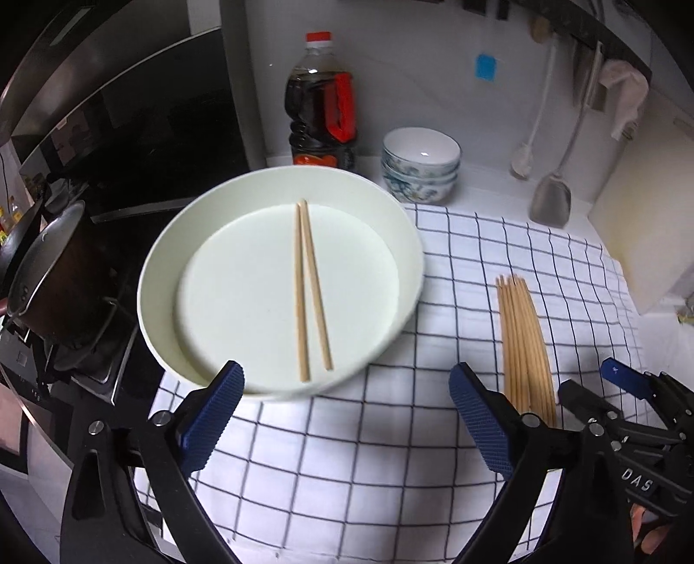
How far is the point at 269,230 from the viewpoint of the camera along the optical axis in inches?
12.85

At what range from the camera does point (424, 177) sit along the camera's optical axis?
322 mm

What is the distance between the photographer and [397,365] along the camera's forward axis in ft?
0.823

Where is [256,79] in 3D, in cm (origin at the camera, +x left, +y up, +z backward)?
(14.6, 33.9, -30.9)

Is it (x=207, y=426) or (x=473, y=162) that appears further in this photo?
(x=473, y=162)

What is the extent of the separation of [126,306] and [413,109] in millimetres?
501

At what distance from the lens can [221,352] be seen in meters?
0.233

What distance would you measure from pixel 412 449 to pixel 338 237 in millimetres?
245

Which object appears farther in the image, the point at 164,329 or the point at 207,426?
the point at 164,329

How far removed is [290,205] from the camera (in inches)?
13.78

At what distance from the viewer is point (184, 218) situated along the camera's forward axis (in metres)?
0.275

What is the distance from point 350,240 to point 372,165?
0.624 ft

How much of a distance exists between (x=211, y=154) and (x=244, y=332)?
297 mm

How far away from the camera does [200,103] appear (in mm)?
268

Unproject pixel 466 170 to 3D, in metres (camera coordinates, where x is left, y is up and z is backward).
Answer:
(-0.215, 0.218, -0.415)

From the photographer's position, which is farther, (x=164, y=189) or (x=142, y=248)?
(x=164, y=189)

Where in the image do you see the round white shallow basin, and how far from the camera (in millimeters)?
(173,242), 267 millimeters

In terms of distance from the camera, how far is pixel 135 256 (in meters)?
0.346
